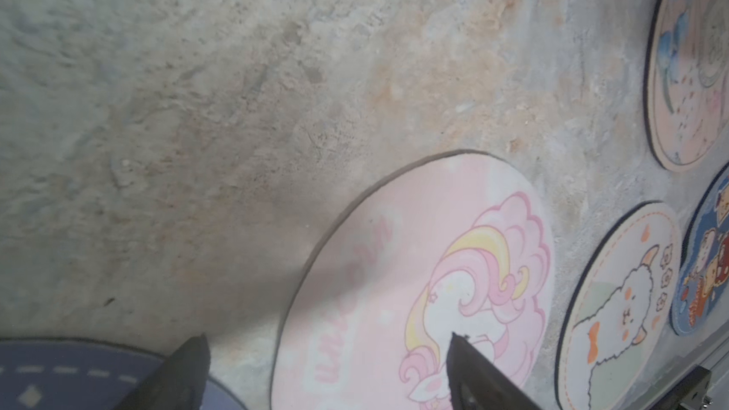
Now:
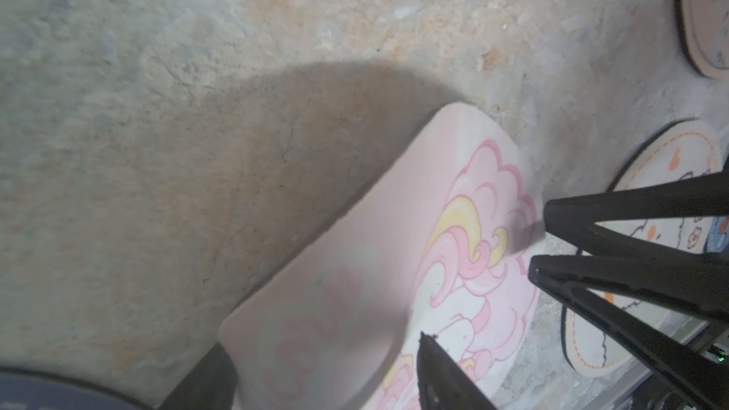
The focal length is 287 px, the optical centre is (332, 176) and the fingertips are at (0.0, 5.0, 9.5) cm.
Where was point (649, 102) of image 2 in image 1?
[626, 186]
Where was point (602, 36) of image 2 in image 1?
[593, 133]
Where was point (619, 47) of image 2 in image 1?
[604, 142]
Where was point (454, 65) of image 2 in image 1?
[490, 147]
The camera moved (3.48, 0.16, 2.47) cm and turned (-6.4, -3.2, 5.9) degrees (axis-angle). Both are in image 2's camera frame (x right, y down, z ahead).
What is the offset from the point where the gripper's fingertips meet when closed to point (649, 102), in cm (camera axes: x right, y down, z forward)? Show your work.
In image 1: (626, 186)
Lens distortion: small, but non-square pixels can throw off triangulation
Estimated depth: about 15.4 cm
Right of the camera: about 17.1 cm
Down from the camera: about -3.8 cm
Offset = (right, down, depth) - fingertips = (17.1, -3.8, 15.4) - (0.0, 5.0, 9.5) = (17.1, -8.8, 5.9) cm
Between the fingers? no
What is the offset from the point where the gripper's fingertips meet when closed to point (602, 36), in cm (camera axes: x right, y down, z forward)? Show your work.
In image 1: (593, 133)
Lens distortion: small, but non-square pixels can throw off triangulation
Estimated depth: about 12.6 cm
Right of the camera: about 11.9 cm
Down from the camera: about -5.8 cm
Offset = (right, down, depth) - fingertips = (11.9, -5.8, 12.6) - (0.0, 5.0, 9.5) = (11.9, -10.8, 3.1) cm
Between the fingers? no
